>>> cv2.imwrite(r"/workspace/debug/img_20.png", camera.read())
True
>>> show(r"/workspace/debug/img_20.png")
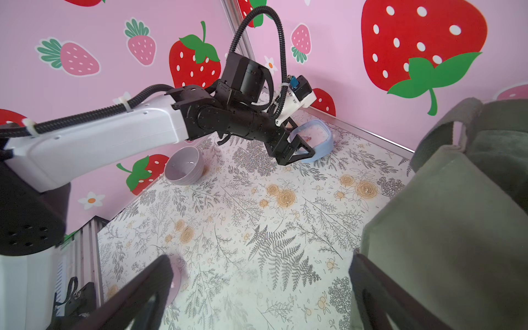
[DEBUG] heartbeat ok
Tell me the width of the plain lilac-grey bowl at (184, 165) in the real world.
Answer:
About 0.117 meters.
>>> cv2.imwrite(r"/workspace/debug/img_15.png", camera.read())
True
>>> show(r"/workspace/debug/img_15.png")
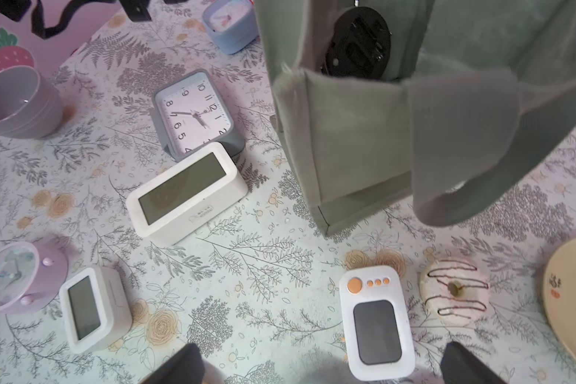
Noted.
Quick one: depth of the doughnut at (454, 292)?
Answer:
About 0.270 meters.
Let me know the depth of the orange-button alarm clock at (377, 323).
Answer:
About 0.255 meters.
